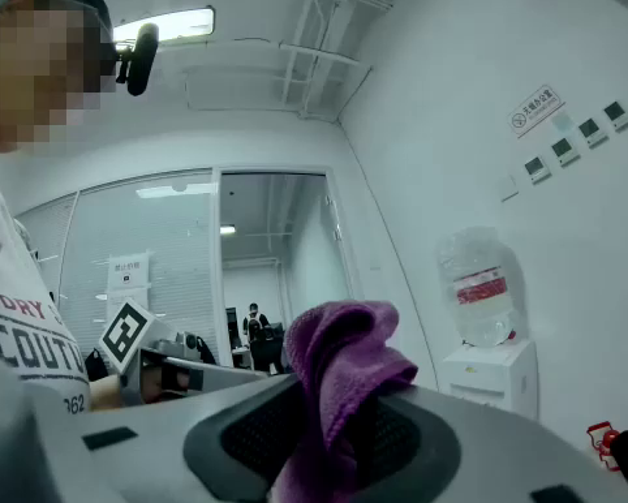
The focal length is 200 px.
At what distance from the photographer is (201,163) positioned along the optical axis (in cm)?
141.9

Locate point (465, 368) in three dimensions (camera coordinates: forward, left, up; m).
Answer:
(0.517, -0.549, -0.414)

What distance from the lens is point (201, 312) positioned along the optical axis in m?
1.047

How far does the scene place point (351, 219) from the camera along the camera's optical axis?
153.2 centimetres

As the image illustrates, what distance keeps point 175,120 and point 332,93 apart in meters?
1.703

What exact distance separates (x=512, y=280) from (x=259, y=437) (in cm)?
90.0

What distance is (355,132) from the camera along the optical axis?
168.1cm

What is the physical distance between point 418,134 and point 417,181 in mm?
297

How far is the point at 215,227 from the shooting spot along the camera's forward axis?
1.256m

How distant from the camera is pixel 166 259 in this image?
3.634ft

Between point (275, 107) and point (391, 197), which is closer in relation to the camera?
point (391, 197)

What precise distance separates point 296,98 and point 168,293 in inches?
88.46

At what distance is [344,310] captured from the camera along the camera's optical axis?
8.9cm

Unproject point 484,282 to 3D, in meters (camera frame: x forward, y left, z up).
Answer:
(0.536, -0.588, -0.094)

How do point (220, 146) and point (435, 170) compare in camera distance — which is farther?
point (220, 146)

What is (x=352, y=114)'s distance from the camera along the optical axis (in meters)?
1.704

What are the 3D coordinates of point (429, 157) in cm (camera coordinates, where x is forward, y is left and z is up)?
(96.9, -64.2, 55.4)

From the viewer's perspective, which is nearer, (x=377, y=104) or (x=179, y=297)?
(x=179, y=297)

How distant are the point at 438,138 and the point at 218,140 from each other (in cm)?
166.9

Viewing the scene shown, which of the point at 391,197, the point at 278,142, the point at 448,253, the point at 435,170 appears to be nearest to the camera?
the point at 448,253

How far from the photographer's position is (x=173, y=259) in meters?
1.120

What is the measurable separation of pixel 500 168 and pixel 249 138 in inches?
71.09

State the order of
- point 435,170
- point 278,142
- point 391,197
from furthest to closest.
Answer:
point 278,142
point 391,197
point 435,170
